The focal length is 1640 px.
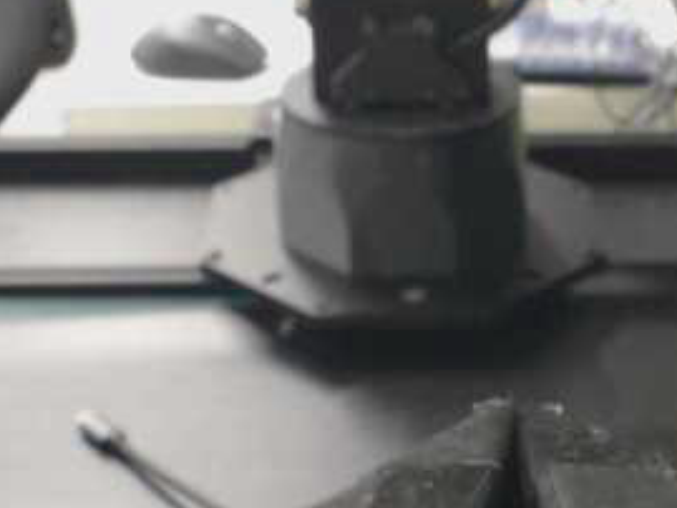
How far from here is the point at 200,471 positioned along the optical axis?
614 mm

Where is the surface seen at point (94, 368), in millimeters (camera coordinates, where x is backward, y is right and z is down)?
(-684, -100, 47)

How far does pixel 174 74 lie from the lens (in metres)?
1.117

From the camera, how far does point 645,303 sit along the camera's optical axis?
0.727 m

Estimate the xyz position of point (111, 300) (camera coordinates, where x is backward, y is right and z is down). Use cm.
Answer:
(-73.8, -10.0, 2.1)

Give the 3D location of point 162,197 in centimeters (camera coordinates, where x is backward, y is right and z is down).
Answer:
(-84.4, -8.8, -2.8)

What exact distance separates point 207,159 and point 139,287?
0.133 metres

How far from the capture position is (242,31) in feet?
3.710

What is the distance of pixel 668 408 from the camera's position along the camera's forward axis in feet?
2.109

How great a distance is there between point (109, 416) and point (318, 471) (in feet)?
0.307

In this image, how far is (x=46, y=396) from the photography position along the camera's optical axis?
666mm

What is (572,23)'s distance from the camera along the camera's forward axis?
3.820 ft

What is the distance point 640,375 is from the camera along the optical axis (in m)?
0.666

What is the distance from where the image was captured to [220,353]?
0.693 metres

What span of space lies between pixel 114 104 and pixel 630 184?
378mm
